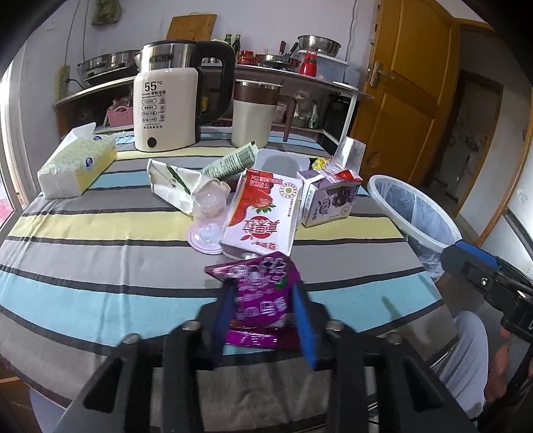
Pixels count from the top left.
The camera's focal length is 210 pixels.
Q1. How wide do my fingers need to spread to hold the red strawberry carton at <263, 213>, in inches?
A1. 2.1 inches

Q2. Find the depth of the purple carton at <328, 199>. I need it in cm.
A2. 20.8 centimetres

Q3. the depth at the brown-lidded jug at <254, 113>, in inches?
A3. 12.6 inches

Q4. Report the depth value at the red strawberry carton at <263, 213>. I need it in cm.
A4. 15.2 centimetres

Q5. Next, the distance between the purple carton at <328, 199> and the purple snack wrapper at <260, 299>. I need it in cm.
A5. 14.1 centimetres

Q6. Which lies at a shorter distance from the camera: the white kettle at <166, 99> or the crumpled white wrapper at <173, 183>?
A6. the crumpled white wrapper

